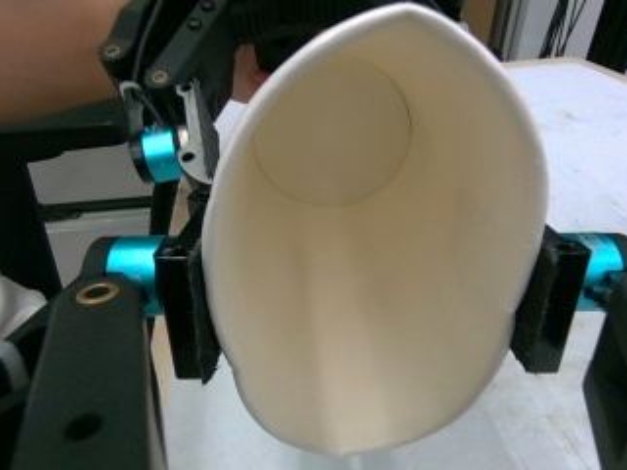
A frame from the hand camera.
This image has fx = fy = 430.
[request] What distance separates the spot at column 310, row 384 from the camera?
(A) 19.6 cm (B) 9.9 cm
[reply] (B)
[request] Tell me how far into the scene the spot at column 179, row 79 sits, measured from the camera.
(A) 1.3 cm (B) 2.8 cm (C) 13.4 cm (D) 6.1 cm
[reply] (C)
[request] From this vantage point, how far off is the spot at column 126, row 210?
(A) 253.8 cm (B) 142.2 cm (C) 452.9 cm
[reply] (B)
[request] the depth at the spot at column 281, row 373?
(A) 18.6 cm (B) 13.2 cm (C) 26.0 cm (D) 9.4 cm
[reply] (D)
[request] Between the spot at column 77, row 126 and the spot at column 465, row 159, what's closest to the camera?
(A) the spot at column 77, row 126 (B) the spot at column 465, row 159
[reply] (B)
